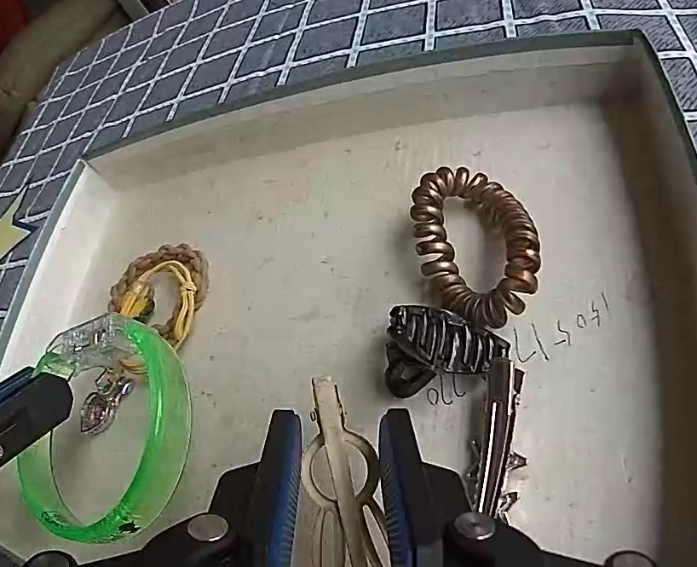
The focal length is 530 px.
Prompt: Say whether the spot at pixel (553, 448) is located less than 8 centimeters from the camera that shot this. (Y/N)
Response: N.

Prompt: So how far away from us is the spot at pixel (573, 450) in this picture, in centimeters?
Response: 13.1 centimeters.

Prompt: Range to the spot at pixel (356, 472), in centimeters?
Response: 13.6 centimeters.

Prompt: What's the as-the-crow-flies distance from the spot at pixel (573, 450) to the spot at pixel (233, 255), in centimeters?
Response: 15.5 centimeters.

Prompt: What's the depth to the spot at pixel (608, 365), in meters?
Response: 0.139 meters.

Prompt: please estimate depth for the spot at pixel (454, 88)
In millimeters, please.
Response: 198 millimeters.

